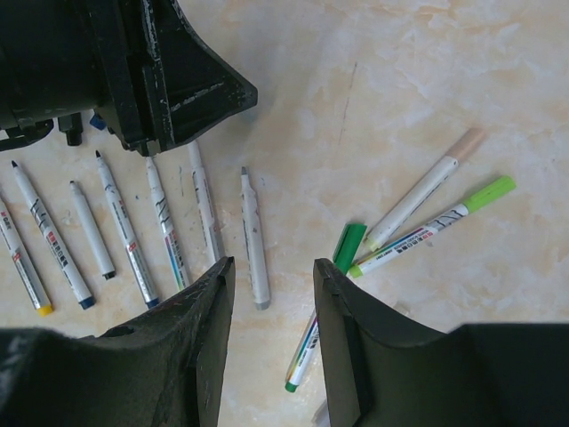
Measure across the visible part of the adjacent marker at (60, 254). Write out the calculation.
Actual span ≈ 13.4 cm
Endpoints: (12, 162), (89, 307)
Span in pixels = √((89 − 12)² + (307 − 162)²) = 164 px
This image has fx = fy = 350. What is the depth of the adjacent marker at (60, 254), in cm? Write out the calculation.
Depth = focal length × actual span / span in pixels = 350 × 13.4 / 164 = 28.6 cm
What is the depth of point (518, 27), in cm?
26.8
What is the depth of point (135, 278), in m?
0.283
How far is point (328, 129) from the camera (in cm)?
27.5
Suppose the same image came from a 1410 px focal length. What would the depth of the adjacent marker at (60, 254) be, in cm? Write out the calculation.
Depth = focal length × actual span / span in pixels = 1410 × 13.4 / 164 = 115.2 cm
